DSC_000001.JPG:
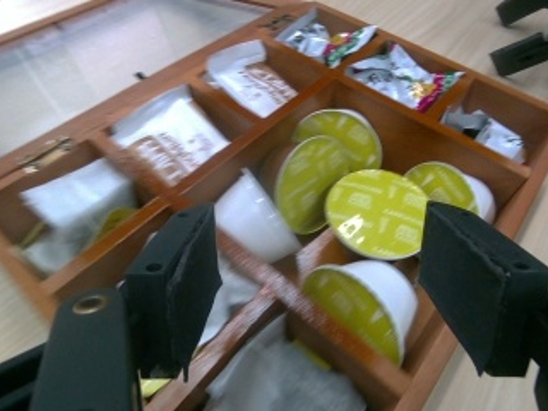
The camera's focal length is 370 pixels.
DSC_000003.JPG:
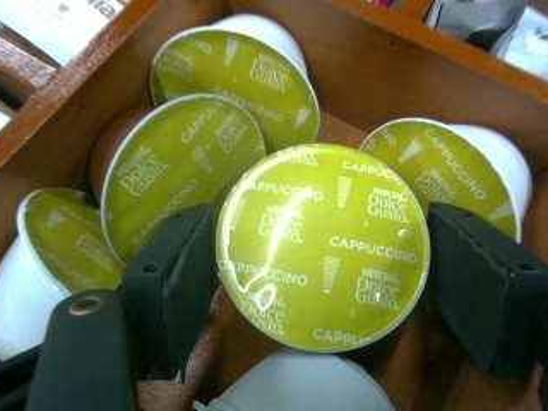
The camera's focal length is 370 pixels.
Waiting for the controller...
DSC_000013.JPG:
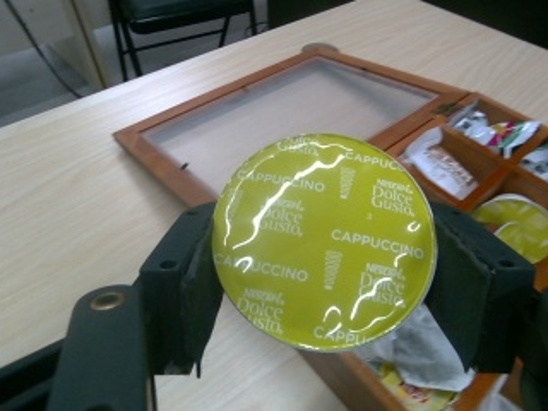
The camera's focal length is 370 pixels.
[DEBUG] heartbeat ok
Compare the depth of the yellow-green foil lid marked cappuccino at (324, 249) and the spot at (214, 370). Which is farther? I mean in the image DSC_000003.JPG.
the spot at (214, 370)
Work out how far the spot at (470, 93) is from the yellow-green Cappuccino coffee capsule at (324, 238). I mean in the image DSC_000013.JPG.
approximately 0.308 m
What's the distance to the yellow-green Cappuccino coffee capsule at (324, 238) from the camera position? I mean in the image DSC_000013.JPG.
approximately 0.083 m
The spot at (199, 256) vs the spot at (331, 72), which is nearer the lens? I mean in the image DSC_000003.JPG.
the spot at (199, 256)
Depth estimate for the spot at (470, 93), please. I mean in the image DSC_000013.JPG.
approximately 0.323 m
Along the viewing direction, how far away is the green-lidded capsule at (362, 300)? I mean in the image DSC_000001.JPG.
approximately 0.145 m
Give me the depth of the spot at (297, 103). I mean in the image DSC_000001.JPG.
approximately 0.208 m
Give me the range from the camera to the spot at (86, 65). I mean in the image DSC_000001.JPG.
approximately 0.304 m
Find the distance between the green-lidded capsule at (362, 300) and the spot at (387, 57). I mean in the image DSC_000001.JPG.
approximately 0.179 m
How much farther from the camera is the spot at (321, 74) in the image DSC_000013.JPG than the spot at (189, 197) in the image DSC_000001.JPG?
0.249 m
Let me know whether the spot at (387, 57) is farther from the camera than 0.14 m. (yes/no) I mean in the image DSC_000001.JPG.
yes
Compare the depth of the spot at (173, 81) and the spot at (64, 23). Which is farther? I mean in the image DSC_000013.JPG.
the spot at (64, 23)
